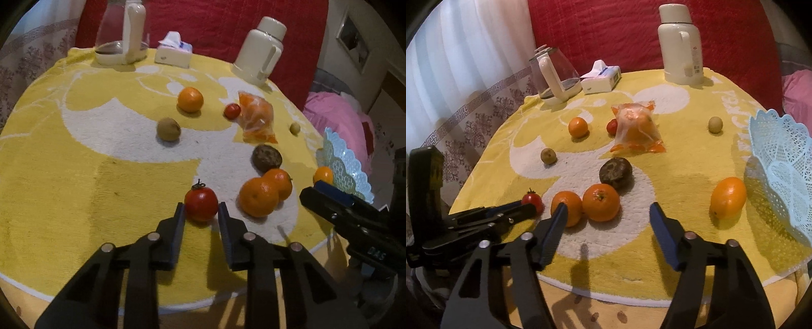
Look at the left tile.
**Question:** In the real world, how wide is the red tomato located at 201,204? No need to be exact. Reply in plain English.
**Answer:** About 3 cm.

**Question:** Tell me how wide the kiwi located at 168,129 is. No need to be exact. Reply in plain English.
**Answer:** About 3 cm, judging by the image.

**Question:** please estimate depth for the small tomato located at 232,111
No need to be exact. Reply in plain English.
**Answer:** Around 24 cm.

